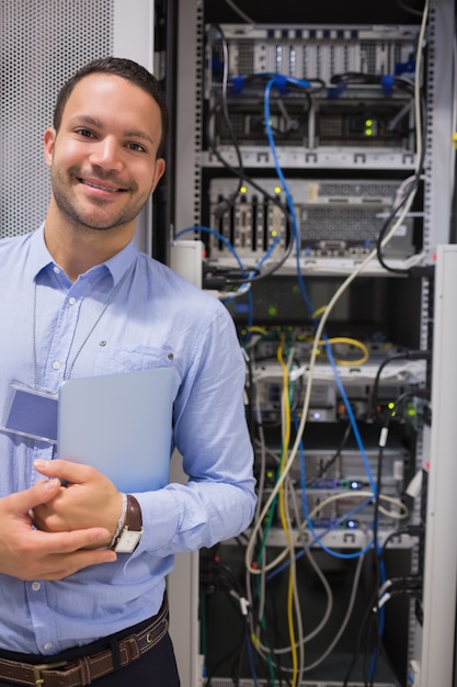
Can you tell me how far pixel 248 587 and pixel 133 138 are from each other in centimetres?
142

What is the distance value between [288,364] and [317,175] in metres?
0.77

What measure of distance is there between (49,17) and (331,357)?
1.17 meters

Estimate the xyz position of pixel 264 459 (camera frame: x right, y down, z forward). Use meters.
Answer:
(0.12, 0.37, 1.85)

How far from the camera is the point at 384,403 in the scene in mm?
1907

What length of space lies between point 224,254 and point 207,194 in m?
0.33

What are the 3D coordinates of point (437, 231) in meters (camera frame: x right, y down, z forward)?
(0.63, -0.34, 1.73)

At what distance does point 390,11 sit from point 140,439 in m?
1.76

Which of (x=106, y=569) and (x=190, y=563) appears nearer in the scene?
(x=106, y=569)

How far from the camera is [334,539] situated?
5.98 feet

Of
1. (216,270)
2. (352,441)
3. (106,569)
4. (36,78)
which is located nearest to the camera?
(106,569)

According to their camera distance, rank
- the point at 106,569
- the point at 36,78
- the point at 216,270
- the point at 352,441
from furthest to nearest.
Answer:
1. the point at 352,441
2. the point at 216,270
3. the point at 36,78
4. the point at 106,569

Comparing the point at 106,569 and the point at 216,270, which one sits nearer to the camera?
the point at 106,569

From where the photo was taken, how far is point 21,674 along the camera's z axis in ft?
3.17

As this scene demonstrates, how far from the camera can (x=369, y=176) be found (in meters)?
2.07

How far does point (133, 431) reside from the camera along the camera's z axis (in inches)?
38.8

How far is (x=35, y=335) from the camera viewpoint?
1.02 metres

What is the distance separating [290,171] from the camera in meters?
2.09

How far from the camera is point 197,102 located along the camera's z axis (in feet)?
5.66

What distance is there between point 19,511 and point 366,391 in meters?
1.28

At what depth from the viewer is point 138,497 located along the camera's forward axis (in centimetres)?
96

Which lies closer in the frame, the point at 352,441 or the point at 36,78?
the point at 36,78

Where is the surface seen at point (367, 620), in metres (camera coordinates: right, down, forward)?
(0.45, 0.90, 1.87)
